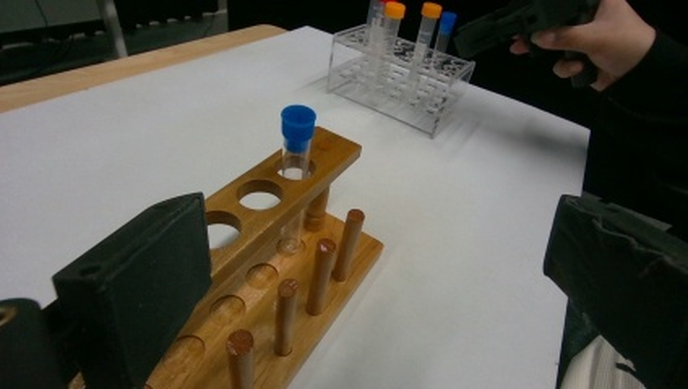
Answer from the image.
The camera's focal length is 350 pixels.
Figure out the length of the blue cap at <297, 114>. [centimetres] 2.2
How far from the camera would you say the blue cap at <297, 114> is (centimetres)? 16.8
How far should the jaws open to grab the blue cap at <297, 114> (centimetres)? 1.4
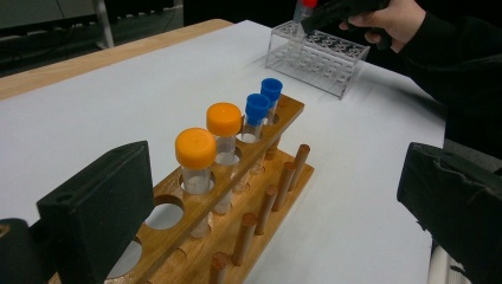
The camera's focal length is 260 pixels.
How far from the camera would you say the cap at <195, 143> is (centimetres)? 13.2
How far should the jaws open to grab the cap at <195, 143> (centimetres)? 2.0
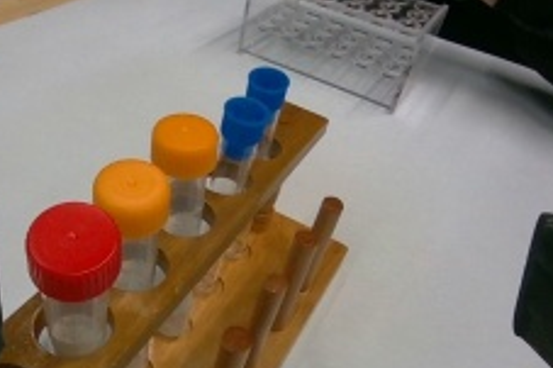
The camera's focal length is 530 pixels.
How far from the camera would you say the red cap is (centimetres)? 11.8
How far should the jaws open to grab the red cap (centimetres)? 2.0
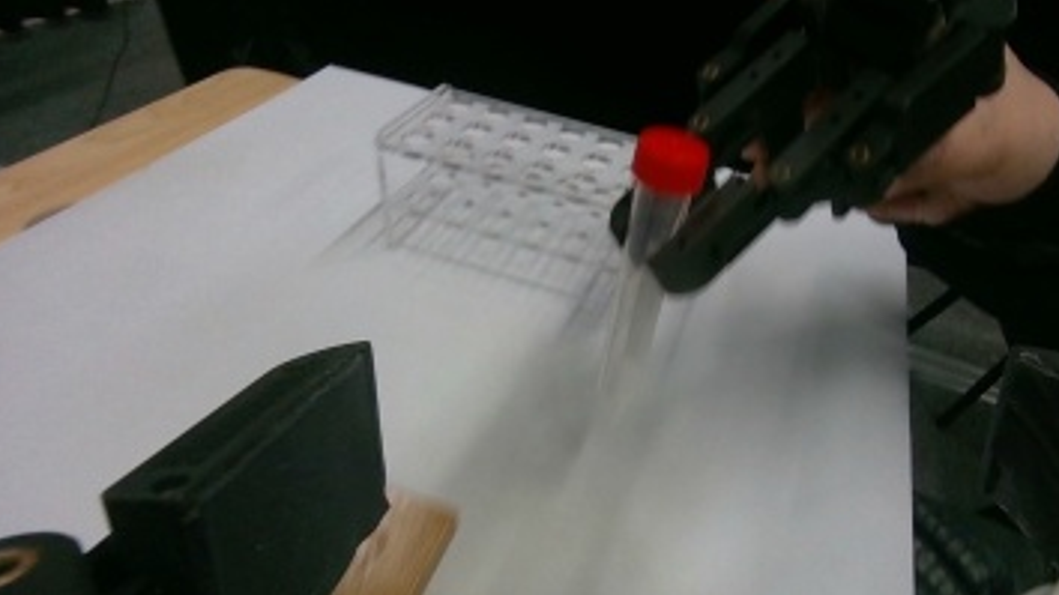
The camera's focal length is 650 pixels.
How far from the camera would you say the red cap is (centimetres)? 17.8
